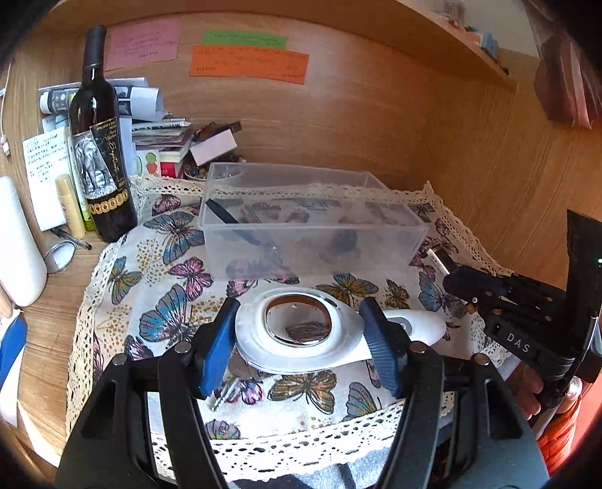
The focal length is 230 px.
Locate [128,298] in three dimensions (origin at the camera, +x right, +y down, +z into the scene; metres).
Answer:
(-0.174, 0.056, 0.179)

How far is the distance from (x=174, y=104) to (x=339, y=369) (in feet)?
1.509

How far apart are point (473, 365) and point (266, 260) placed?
19.9cm

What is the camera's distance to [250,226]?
0.193 meters

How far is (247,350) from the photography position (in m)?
0.086

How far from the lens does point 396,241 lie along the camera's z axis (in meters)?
0.255

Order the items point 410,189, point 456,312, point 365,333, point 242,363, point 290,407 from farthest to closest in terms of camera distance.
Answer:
point 410,189 > point 456,312 > point 242,363 > point 290,407 > point 365,333

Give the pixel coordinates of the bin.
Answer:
(312, 222)

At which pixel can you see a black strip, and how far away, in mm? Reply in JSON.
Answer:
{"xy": [222, 214], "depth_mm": 213}

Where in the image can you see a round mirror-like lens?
(299, 320)

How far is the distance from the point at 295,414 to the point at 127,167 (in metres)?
0.350

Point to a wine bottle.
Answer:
[100,151]

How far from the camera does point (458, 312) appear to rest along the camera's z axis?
0.782ft

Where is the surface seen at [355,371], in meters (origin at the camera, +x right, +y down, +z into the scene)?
(0.047, 0.112, 0.176)

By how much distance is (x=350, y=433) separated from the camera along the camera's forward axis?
5.12 inches

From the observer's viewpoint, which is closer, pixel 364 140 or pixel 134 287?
pixel 134 287

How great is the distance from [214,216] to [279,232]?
0.209 feet

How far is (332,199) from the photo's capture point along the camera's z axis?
0.417m

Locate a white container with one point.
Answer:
[17,245]

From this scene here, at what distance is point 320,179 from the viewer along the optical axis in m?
0.372

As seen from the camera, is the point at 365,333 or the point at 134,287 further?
the point at 134,287

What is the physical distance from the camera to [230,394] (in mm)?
144
